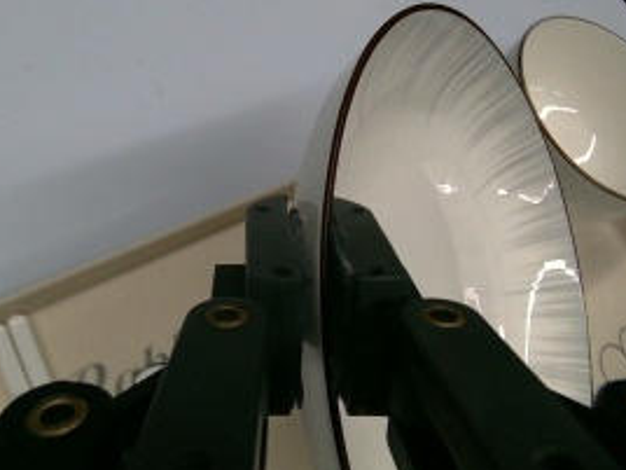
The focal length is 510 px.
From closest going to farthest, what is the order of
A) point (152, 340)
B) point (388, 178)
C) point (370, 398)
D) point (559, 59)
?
point (370, 398) → point (388, 178) → point (152, 340) → point (559, 59)

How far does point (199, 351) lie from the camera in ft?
0.214

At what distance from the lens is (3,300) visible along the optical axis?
18.1cm

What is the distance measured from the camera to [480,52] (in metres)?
0.178

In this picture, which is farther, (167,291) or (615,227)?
(615,227)

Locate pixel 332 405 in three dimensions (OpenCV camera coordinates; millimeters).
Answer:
(3, 28, 82)

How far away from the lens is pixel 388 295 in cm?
8.1

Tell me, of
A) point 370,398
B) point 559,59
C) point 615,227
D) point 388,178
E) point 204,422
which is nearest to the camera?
point 204,422

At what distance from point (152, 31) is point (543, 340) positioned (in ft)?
0.776

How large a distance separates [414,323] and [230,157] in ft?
0.652

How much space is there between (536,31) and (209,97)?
0.182 metres

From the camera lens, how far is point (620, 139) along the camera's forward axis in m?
0.316

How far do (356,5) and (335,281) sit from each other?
0.290 m

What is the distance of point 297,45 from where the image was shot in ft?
0.987

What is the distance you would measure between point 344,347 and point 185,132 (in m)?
0.195

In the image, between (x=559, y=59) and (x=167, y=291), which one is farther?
(x=559, y=59)

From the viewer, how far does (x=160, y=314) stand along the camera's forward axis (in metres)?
0.212

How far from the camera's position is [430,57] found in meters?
0.171

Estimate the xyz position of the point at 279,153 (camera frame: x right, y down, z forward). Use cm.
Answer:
(-1.9, -4.3, 26.9)

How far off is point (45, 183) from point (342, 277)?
0.180m

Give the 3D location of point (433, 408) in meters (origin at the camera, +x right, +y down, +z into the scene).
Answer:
(0.015, 0.022, 0.065)

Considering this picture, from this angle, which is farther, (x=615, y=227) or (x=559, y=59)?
(x=615, y=227)

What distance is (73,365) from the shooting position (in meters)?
0.192
